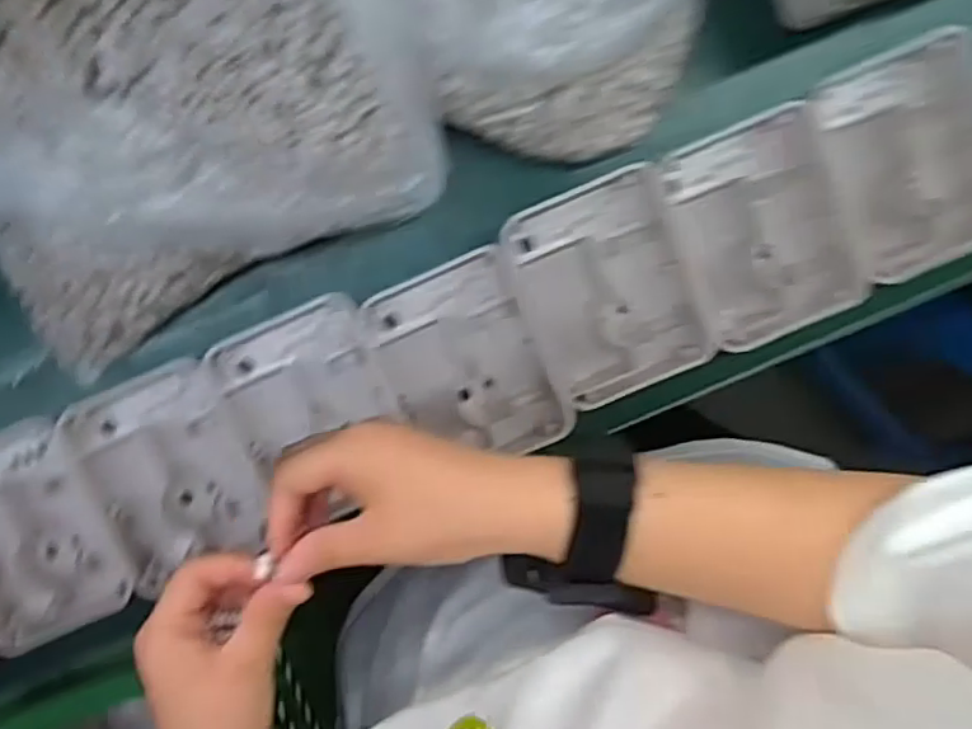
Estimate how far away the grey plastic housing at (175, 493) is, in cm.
49.5
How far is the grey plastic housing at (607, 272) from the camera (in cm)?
47.9
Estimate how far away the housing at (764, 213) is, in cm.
47.9
